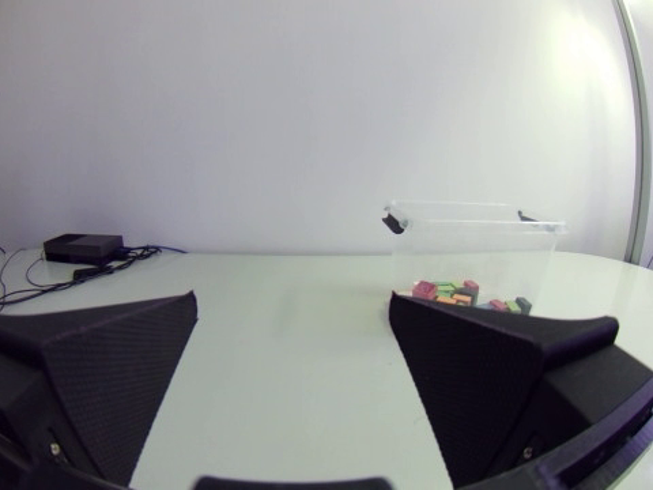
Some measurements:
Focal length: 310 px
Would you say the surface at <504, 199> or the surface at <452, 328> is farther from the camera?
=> The surface at <504, 199>.
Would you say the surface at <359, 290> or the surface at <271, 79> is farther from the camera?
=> The surface at <271, 79>.
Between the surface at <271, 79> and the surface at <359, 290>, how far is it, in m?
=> Around 0.549 m, point to point.
